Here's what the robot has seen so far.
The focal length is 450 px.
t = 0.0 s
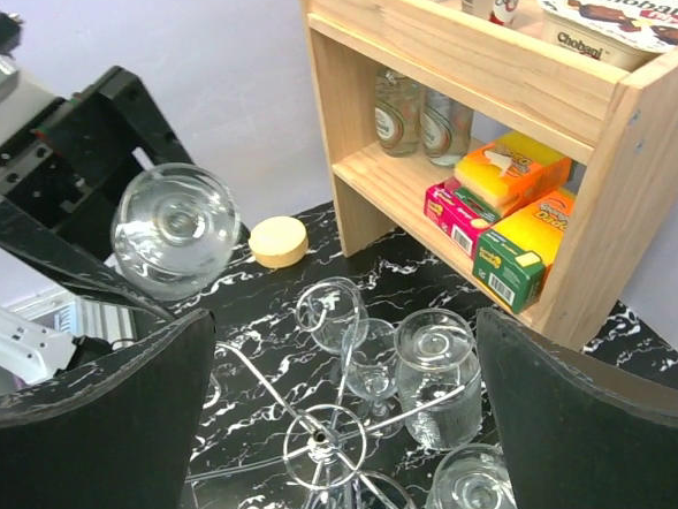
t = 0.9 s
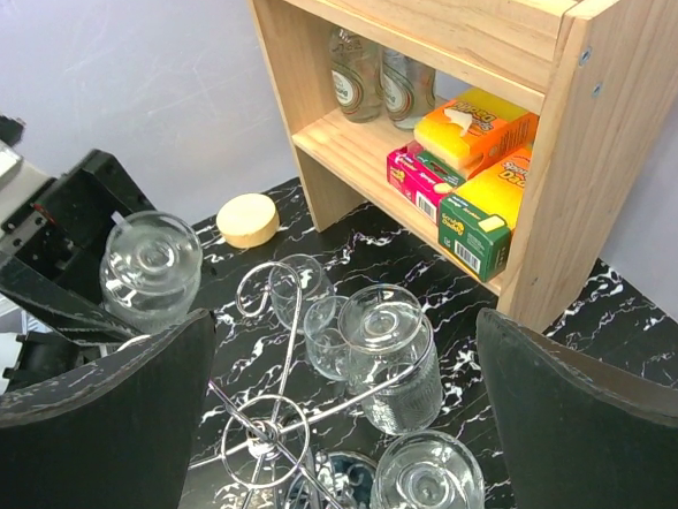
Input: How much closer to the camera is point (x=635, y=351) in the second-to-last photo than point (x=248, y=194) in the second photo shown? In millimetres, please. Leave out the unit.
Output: 200
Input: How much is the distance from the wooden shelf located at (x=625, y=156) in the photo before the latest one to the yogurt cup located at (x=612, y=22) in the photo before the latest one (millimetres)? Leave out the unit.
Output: 112
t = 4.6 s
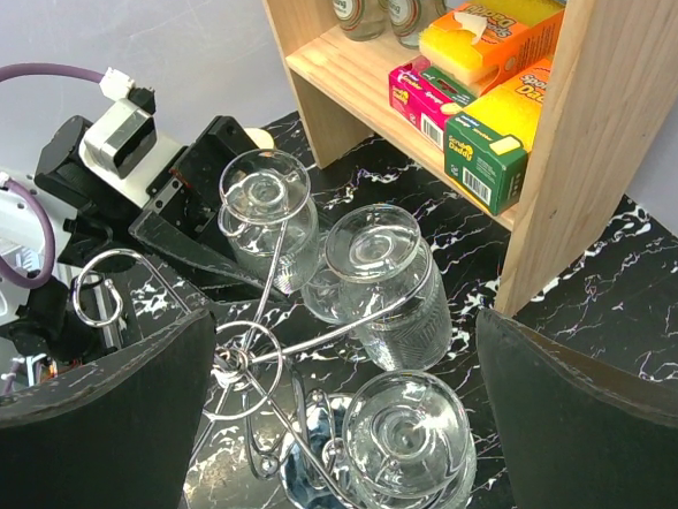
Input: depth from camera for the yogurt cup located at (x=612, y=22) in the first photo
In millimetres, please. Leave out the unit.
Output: 338
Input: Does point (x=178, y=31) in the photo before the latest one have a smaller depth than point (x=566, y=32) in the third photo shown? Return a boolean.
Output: False
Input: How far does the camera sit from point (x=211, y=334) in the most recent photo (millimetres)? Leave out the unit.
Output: 145
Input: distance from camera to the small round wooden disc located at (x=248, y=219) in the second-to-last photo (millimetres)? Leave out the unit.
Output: 811
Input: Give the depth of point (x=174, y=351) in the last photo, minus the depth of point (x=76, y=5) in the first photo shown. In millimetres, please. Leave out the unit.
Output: -500
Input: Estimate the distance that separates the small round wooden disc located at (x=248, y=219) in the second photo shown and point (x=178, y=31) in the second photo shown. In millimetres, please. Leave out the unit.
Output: 310
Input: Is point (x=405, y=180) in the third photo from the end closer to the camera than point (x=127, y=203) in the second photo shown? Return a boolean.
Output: False
